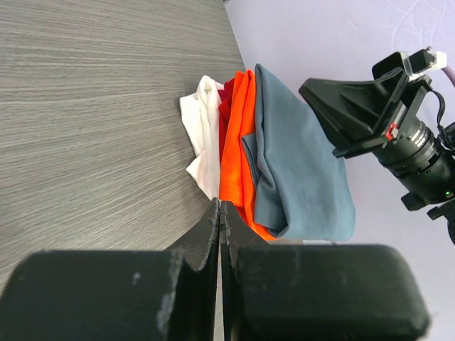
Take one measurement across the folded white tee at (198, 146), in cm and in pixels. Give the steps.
Real span ≈ 13.4 cm
Opposite edges: (197, 185), (201, 78)
Apparent span = √((201 − 197)² + (185 − 78)²) = 107 px
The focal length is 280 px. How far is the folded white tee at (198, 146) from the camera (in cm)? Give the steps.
Depth = focal length × real span / apparent span = 280 × 13.4 / 107 = 35.1 cm
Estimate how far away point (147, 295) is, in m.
0.031
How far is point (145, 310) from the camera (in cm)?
3.0
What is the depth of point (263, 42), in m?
0.551
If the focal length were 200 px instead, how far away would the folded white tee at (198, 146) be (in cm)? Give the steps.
Depth = focal length × real span / apparent span = 200 × 13.4 / 107 = 25.0 cm
